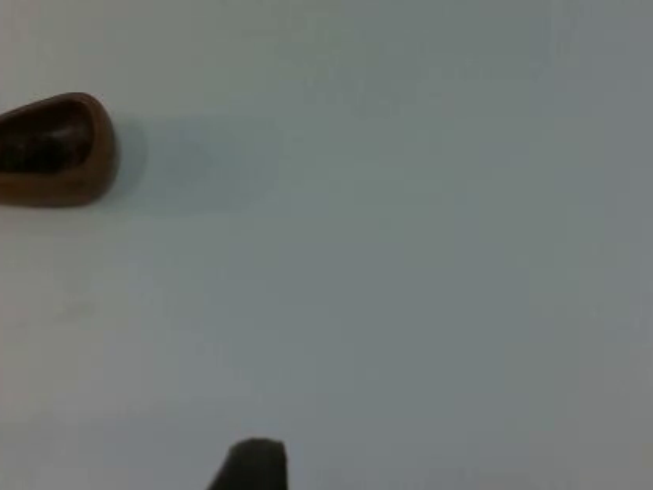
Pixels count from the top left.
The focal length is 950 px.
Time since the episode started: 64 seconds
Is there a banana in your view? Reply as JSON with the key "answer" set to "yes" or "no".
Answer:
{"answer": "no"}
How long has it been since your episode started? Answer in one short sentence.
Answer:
It has been 64 seconds since the episode started.
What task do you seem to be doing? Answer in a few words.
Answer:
Possibly reaching for a brown container
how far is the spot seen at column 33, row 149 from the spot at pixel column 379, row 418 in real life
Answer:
26.5 cm
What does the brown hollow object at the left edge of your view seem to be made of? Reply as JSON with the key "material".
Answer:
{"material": "wood"}
